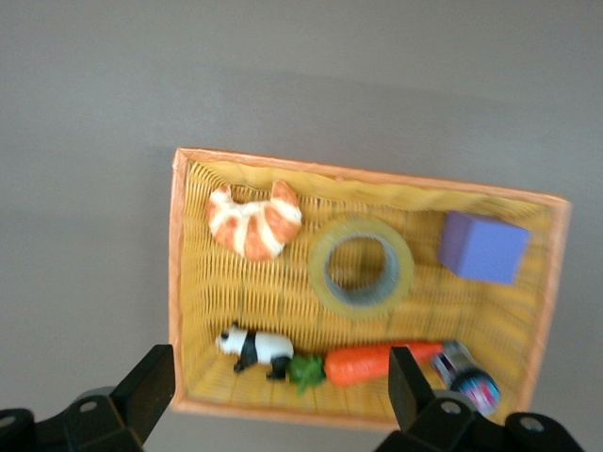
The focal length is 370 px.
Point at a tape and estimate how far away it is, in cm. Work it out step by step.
Location: (375, 298)
Edges: (309, 266), (413, 266)
Apparent size = 413 - 309 = 104 px
Actual size ~ 11.1 cm
Distance from the camera = focal length * actual size / apparent size = 370 * 11.1 / 104 = 39.5 cm
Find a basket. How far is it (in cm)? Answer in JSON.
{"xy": [219, 287], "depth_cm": 43.4}
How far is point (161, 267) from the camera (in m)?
0.432
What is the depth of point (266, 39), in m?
0.389
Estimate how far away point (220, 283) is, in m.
0.434
